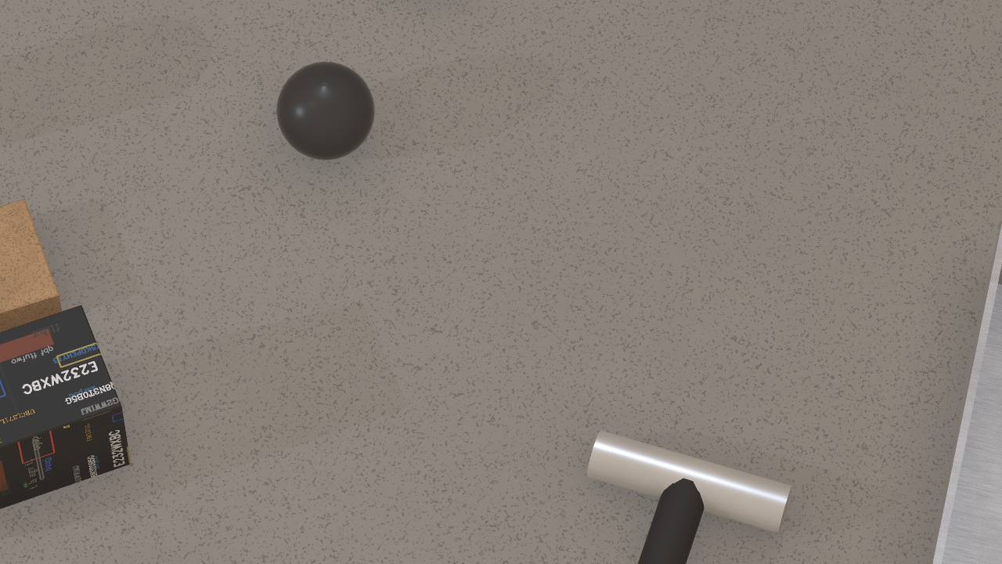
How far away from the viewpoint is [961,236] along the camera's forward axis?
2186 mm

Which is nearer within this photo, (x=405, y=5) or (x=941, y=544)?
(x=941, y=544)

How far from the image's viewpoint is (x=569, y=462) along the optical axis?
211.0 cm

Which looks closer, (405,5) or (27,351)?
(27,351)

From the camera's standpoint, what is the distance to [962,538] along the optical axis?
6.847 ft

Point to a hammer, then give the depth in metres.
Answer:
(685,493), 2.073 metres

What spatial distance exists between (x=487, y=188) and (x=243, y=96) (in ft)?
0.51

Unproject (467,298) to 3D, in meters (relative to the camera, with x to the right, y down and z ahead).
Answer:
(-0.019, 0.009, 2.161)

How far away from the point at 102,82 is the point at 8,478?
28.1cm

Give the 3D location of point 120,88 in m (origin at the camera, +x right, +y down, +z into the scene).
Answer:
(-0.224, -0.113, 2.228)

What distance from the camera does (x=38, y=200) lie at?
2189 millimetres

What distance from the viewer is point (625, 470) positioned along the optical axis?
2.08 metres

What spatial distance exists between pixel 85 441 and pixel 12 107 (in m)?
0.25

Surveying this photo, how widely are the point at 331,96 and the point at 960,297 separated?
1.236 ft

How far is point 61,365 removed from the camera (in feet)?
6.75

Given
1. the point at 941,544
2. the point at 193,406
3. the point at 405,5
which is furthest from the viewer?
the point at 405,5

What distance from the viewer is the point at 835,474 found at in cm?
210.9

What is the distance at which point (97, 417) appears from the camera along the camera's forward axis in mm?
2046
